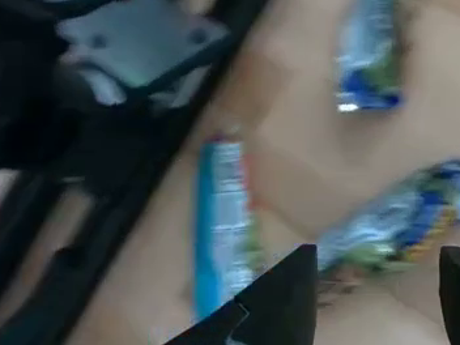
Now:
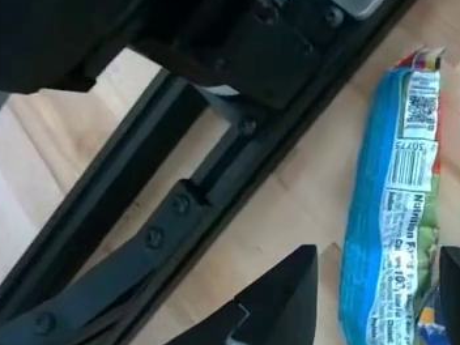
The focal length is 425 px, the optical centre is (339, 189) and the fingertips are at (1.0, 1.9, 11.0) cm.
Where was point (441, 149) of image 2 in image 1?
[254, 194]
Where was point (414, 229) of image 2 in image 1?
[240, 254]
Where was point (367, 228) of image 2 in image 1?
[206, 262]
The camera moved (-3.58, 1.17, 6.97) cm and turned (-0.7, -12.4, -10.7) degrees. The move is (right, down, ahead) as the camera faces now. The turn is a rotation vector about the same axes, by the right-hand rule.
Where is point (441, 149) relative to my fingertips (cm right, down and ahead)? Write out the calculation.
Match in image 1: (254, 194)
Lens distortion: small
With the camera's turn undone = (254, 194) rotated by (0.7, 12.4, 10.7) degrees = (348, 182)
Disparity in x = 348 - 441 = -93 px
Pixels from centre = 348 - 339 = 9 px
Depth = (focal length · move right - pixels from centre · move ahead) / disparity = (425 · (-3.58) - 9 · 6.97) / (-93) = (-1521.5 - 62.73) / (-93) = -1584.23 / (-93) = 17.0 cm
Right of the camera = (x - centre x) · depth / focal length = (441 - 339) · 17.0 / 425 = 4.1 cm
Down from the camera = (y - centre y) · depth / focal length = (149 - 189) · 17.0 / 425 = -1.6 cm
Offset = (right, down, depth) - fingertips = (4.1, -1.6, 17.0) - (1.0, 1.9, 11.0) = (3.1, -3.5, 6.0) cm
If I closed now, would that point be between the fingertips? no
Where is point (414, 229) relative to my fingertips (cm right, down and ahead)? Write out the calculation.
Match in image 1: (240, 254)
Lens distortion: small
With the camera's turn undone = (240, 254) rotated by (0.7, 12.4, 10.7) degrees = (324, 236)
Disparity in x = 324 - 414 = -90 px
Pixels from centre = 324 - 339 = -15 px
Depth = (focal length · move right - pixels from centre · move ahead) / disparity = (425 · (-3.58) - (-15) · 6.97) / (-90) = (-1521.5 - (-104.55)) / (-90) = -1416.95 / (-90) = 15.7 cm
Right of the camera = (x - centre x) · depth / focal length = (414 - 339) · 15.7 / 425 = 2.8 cm
Down from the camera = (y - centre y) · depth / focal length = (229 - 189) · 15.7 / 425 = 1.5 cm
Offset = (right, down, depth) - fingertips = (2.8, 1.5, 15.7) - (1.0, 1.9, 11.0) = (1.8, -0.4, 4.7) cm
If I closed now, would that point be between the fingertips? no
